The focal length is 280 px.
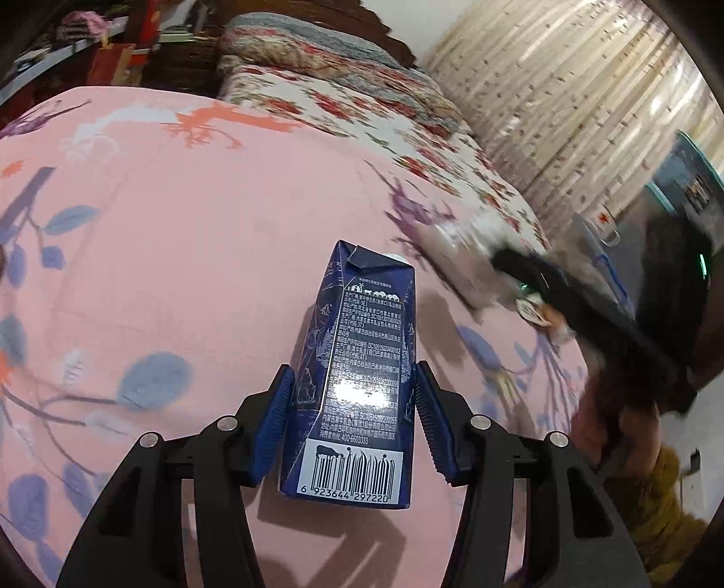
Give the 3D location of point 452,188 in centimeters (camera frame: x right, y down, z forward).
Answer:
(30.1, -35.6, 76.7)

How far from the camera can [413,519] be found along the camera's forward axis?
12.7 cm

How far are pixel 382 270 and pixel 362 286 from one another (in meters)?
0.02

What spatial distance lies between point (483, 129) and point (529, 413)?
1853 mm

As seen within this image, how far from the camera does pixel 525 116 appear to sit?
3.780ft

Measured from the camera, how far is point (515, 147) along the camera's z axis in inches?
50.40

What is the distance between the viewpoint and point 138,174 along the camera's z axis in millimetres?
154

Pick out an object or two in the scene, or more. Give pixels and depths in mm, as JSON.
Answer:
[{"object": "pink bedsheet", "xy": [181, 249], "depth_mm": 147}, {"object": "dark blue drink carton", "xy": [358, 376], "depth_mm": 98}]

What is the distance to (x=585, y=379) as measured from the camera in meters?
0.41

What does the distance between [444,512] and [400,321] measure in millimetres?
136

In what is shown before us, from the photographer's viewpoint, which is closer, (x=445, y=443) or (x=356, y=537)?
(x=445, y=443)

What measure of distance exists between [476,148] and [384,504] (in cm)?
180.4

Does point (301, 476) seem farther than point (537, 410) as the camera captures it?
No

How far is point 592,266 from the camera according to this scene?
568 mm

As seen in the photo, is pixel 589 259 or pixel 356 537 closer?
pixel 356 537

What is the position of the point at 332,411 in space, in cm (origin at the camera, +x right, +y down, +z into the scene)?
(-0.7, 3.6, 8.8)

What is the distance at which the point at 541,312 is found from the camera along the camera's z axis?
15.10 inches

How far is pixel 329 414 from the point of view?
0.09 metres
